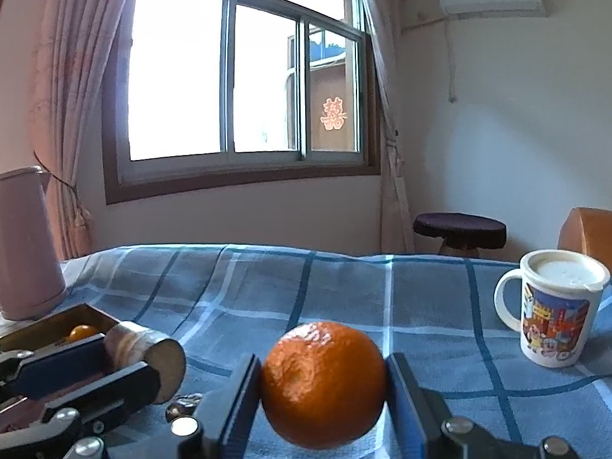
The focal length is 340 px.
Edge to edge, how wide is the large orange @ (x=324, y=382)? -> 4.1cm or so.
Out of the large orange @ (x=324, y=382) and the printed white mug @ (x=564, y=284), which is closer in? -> The large orange is nearer the lens.
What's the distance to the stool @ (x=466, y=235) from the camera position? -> Looks like 189.1cm.
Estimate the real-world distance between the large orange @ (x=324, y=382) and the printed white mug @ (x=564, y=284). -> roughly 25.4cm
